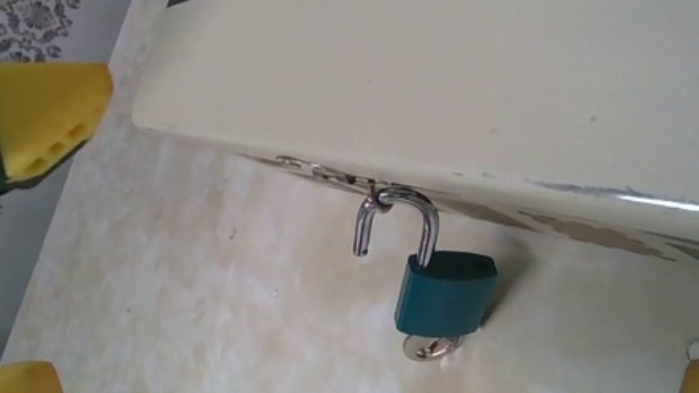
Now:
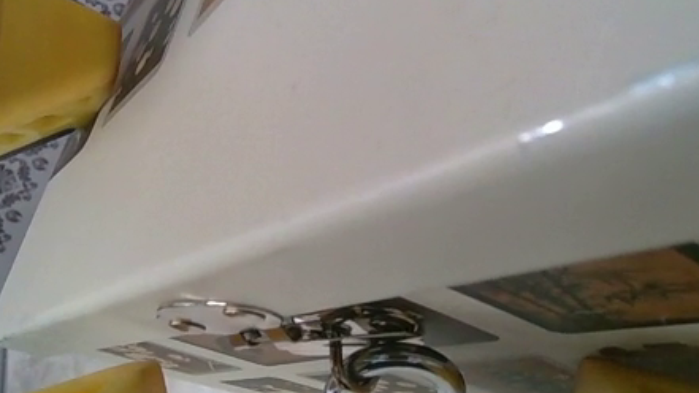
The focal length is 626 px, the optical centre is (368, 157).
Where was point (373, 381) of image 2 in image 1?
moved
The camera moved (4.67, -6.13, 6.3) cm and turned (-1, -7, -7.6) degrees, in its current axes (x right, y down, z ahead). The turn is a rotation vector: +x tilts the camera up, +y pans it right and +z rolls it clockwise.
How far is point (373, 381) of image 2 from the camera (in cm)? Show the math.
In image 1: it moved, so can't triangulate
Depth by eye ≈ 8.7 cm
